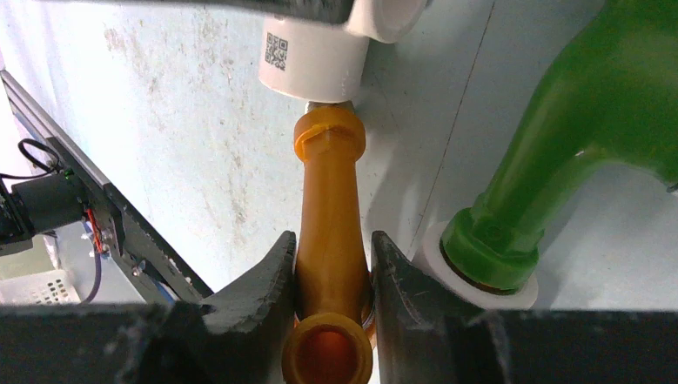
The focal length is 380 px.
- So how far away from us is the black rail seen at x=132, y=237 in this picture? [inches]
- I'd say 16.0 in.
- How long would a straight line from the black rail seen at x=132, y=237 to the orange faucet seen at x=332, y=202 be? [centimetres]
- Close to 36.8 cm.
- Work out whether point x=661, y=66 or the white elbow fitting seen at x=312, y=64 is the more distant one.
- That would be the white elbow fitting seen at x=312, y=64.
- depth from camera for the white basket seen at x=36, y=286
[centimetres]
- About 71.3 cm.
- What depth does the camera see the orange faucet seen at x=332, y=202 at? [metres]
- 0.119 m.
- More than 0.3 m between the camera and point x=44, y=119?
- Yep
